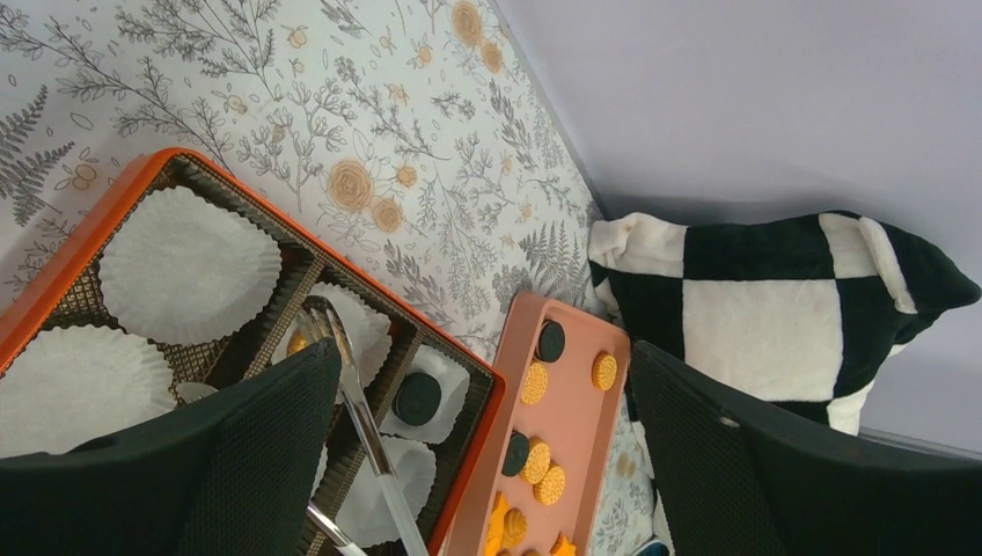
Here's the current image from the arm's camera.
Relative to the orange cookie @ (533,472), does the gripper go away from or toward it when sliding slightly right in the camera's view?
[a] toward [b] away from
a
To line up the gripper with the orange cookie @ (533,472), which way, right or left, should the gripper be moved in the camera's view?
[a] left [b] right
b
